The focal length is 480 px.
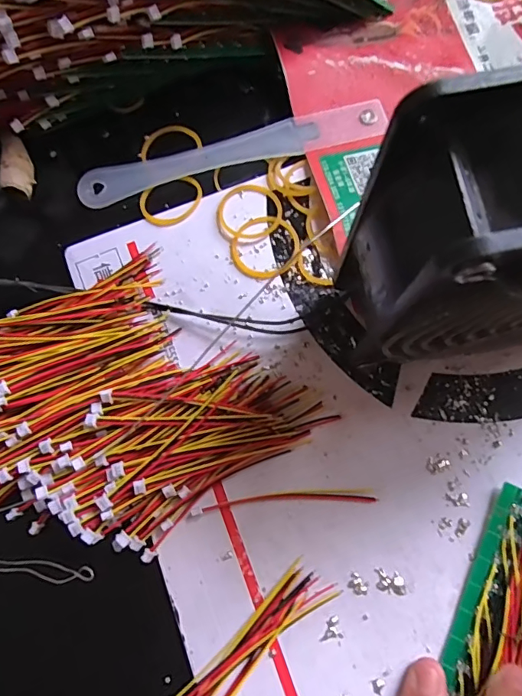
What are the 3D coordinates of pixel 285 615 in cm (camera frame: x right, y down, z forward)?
(0.9, 10.0, 17.9)

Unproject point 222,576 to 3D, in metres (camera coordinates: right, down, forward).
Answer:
(-0.015, 0.088, 0.186)

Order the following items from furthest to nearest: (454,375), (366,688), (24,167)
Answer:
(24,167)
(454,375)
(366,688)

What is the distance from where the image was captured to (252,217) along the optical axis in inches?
8.93

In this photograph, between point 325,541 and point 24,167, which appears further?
point 24,167

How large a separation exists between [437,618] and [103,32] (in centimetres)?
27.1

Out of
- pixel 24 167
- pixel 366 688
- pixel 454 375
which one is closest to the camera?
pixel 366 688

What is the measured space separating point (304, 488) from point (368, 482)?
26 mm

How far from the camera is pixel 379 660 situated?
6.96 inches

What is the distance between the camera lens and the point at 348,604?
181 millimetres

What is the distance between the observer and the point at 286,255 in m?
0.221

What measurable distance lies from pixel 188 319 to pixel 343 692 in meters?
0.157

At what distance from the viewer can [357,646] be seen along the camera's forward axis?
17.8 centimetres

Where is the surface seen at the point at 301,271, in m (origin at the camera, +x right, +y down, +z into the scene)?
(0.019, -0.035, 0.218)

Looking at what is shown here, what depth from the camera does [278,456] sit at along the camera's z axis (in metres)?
0.197

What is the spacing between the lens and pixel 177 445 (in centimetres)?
18.9

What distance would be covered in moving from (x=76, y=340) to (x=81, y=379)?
0.056 ft

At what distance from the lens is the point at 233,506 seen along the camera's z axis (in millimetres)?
192

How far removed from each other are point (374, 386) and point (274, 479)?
0.188ft

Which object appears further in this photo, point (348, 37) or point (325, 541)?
point (348, 37)

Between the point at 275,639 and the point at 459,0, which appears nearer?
the point at 275,639

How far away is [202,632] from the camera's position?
180mm

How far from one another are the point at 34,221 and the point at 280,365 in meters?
0.140
